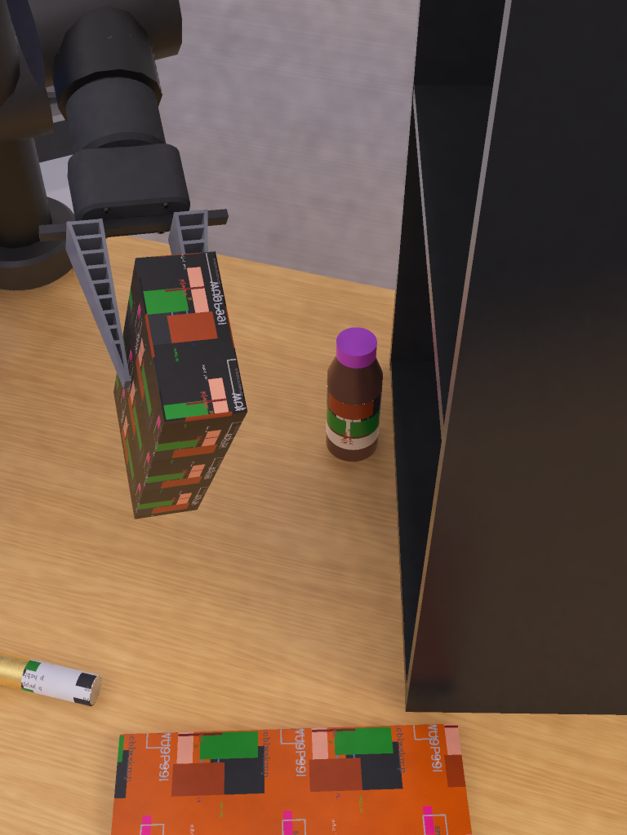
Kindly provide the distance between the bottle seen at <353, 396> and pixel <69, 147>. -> Approximately 185.5 centimeters.
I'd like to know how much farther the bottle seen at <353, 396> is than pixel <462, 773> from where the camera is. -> Approximately 12.8 centimeters.
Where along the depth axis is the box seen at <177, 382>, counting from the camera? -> Approximately 50.3 centimeters.
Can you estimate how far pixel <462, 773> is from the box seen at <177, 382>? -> Approximately 33.9 centimeters.
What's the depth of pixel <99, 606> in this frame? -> Approximately 78.2 centimeters.
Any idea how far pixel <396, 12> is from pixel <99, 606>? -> Approximately 71.8 centimeters.
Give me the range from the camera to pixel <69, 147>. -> Approximately 246.8 centimeters.
